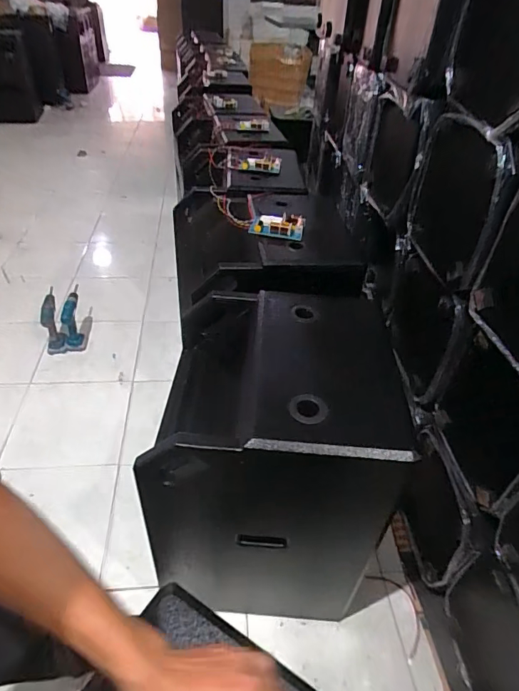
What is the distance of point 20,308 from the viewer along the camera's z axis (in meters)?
2.025

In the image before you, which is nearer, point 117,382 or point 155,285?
point 117,382

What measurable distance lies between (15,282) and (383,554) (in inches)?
76.64

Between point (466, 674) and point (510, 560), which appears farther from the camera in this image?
point (466, 674)

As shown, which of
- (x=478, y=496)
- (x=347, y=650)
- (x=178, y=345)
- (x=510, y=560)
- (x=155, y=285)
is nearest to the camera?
(x=510, y=560)

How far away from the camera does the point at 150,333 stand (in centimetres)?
203.9

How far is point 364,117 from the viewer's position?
1552 millimetres

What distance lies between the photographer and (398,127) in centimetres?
126.6

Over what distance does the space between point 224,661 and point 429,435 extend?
0.956 meters

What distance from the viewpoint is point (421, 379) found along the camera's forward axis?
4.127ft

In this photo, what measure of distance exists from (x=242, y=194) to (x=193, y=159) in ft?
2.163

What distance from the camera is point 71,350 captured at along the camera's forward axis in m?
1.823

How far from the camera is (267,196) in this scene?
1.436m

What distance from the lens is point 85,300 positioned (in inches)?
85.95

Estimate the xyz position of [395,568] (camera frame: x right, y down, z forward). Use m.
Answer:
(0.385, 0.631, 1.246)

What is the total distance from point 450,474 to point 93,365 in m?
1.342

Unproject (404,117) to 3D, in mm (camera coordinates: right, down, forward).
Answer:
(398, -624, 1206)

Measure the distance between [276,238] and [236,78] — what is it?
1.802m

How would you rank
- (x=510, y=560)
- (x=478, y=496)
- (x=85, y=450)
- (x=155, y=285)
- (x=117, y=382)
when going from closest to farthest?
(x=510, y=560)
(x=478, y=496)
(x=85, y=450)
(x=117, y=382)
(x=155, y=285)

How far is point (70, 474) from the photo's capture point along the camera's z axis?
1.393 metres

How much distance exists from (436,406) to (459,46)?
888mm

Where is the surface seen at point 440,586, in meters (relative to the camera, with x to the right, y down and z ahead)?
(0.479, 0.639, 1.165)

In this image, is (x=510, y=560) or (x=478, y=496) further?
(x=478, y=496)
